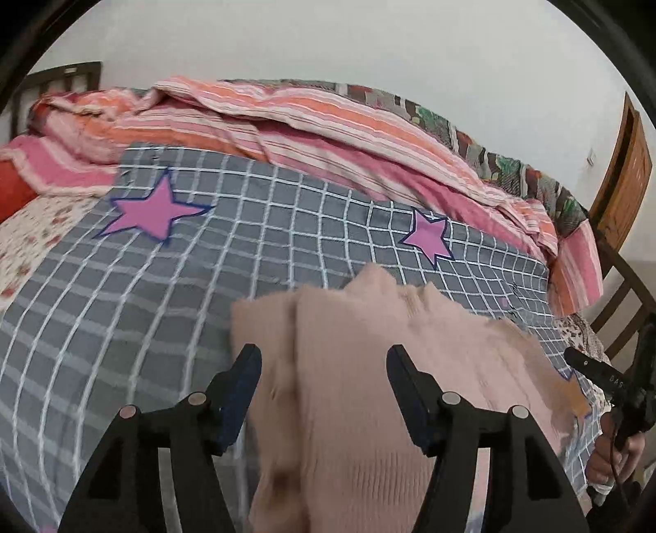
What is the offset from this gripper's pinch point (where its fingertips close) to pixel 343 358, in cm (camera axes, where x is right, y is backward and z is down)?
(1.4, -4.7, 1.8)

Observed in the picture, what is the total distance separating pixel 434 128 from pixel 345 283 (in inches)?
18.61

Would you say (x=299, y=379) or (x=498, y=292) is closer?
(x=299, y=379)

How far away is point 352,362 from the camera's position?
0.176 m

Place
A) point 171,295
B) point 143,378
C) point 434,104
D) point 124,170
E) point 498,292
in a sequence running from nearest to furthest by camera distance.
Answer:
point 143,378
point 171,295
point 124,170
point 498,292
point 434,104

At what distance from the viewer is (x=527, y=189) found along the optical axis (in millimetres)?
513

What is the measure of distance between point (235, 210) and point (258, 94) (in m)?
0.254

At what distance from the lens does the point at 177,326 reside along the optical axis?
0.187 metres

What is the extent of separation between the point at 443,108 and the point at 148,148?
0.694 meters

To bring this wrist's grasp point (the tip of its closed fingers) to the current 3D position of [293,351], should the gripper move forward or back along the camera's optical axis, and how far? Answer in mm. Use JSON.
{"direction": "forward", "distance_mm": 48}

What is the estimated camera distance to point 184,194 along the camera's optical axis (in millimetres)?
338

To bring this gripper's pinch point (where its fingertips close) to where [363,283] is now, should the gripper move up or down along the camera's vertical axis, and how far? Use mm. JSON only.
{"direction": "up", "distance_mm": 37}

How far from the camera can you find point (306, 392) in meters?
0.150

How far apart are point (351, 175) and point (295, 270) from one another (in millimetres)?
214

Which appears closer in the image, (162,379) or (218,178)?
(162,379)

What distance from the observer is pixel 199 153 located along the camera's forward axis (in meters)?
0.334

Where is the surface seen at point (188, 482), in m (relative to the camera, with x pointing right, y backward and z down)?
(-0.033, -0.040, 0.048)

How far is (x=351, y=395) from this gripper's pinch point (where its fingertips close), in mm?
46

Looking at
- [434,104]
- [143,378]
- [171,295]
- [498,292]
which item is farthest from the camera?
[434,104]

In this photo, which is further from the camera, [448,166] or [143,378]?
[448,166]

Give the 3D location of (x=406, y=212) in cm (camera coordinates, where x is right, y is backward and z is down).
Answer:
(14.5, -42.1, -13.1)

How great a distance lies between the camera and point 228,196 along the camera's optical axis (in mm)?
351

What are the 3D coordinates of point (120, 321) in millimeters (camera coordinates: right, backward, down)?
(-179, -166, 32)

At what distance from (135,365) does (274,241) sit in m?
0.245

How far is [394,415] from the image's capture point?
0.464 feet

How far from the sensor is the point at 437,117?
49.4 cm

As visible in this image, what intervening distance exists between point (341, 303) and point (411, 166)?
32.1 cm
